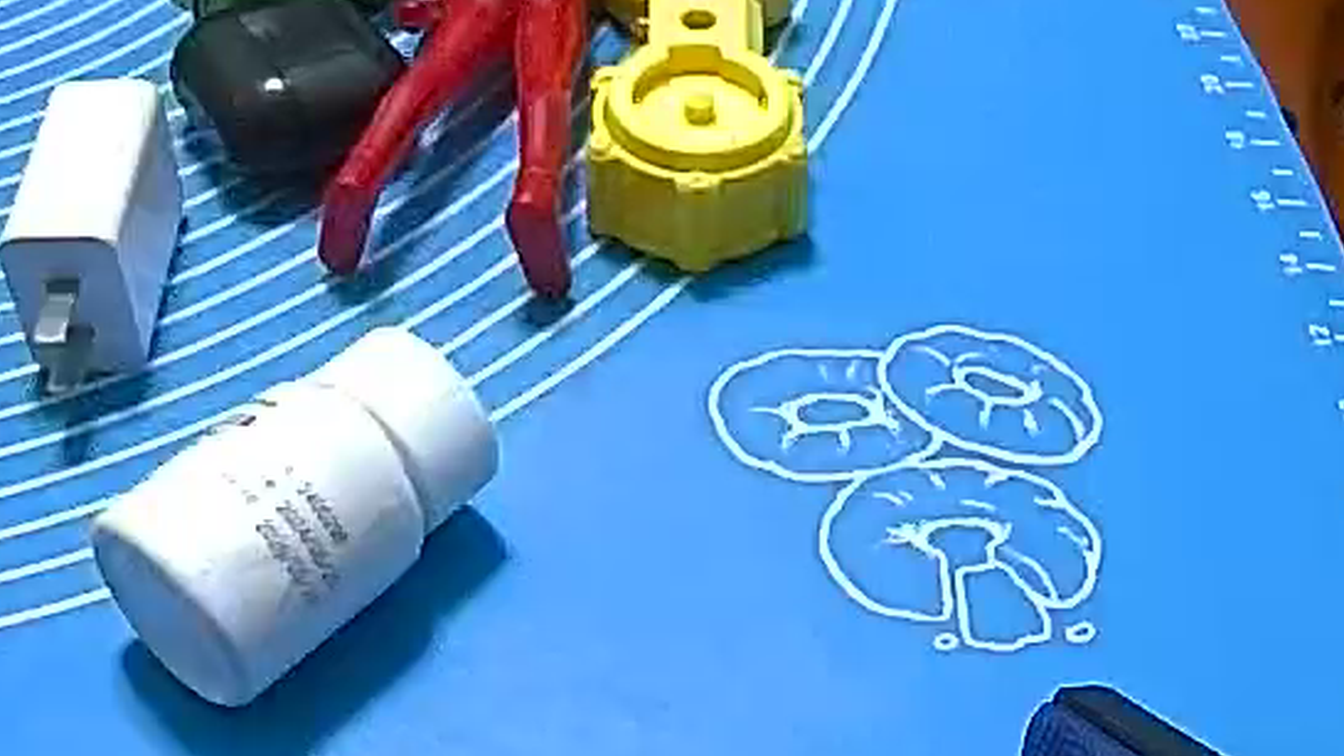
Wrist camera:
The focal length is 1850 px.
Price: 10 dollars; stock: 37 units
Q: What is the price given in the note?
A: The price is 10 dollars.
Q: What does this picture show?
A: Several small objects, including a white bottle on its side, a white plug adapter and a yellow plastic part, sit on a blue mat with white lines and drawings.
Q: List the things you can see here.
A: White bottle, white plug adapter, black rounded case, red two-legged object, yellow plastic part, dark blue object, blue mat
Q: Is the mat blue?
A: Yes, the mat is blue.
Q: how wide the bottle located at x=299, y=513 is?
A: 1.4 inches.
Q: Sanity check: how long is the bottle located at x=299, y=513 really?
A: 2.6 inches.
